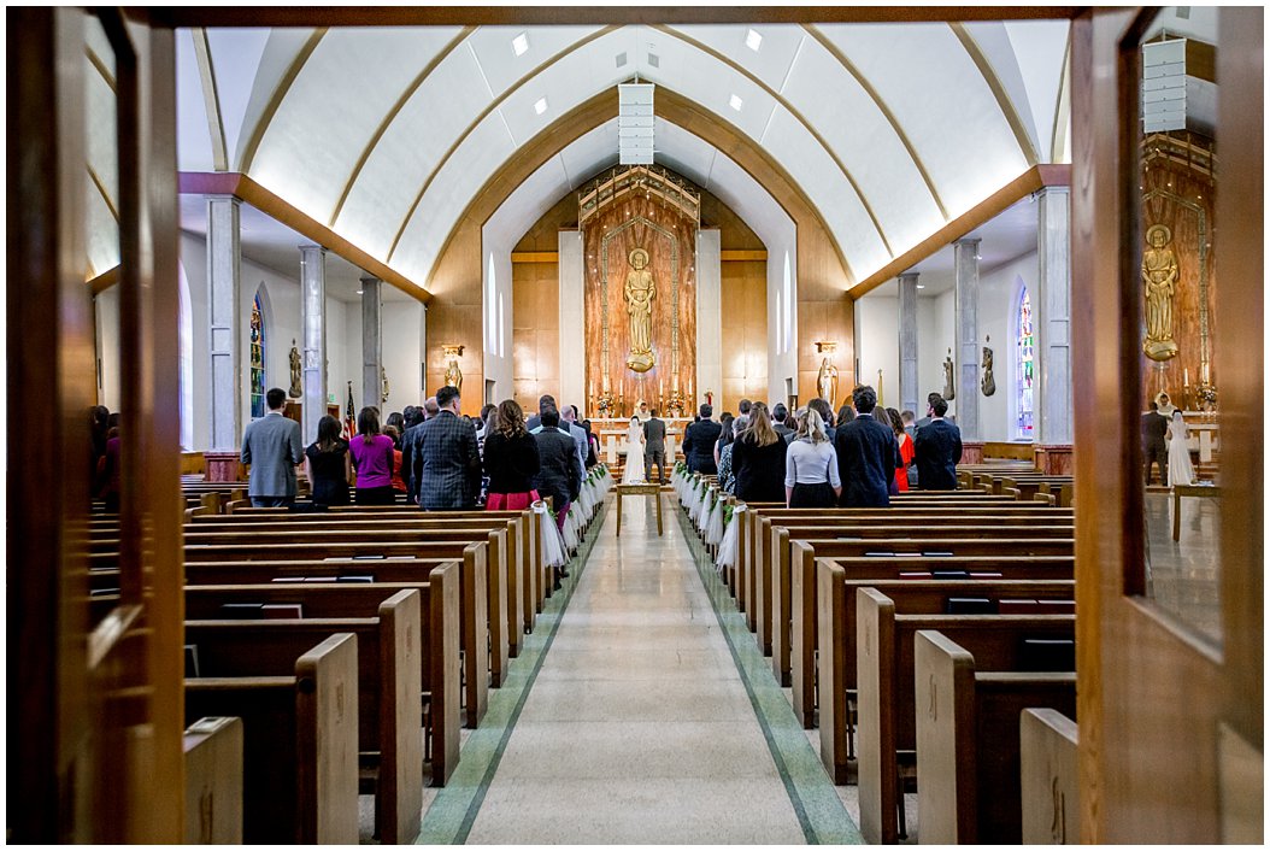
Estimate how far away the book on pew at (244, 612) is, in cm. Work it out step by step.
Edge pixels: (220, 611), (263, 611)
Real span ~ 14.2 cm
Span in the image = 263 - 220 = 43 px
Focal length ~ 1010 px
Depth = focal length * real span / span in the image = 1010 * 14.2 / 43 = 333.5 cm
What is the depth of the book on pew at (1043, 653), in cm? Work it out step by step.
Edge pixels: (1019, 655), (1075, 655)
Real span ~ 15.8 cm
Span in the image = 1075 - 1019 = 56 px
Depth = focal length * real span / span in the image = 1010 * 15.8 / 56 = 285.0 cm
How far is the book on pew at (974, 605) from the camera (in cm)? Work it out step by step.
Edge pixels: (945, 606), (998, 606)
Real span ~ 17.3 cm
Span in the image = 998 - 945 = 53 px
Depth = focal length * real span / span in the image = 1010 * 17.3 / 53 = 329.7 cm
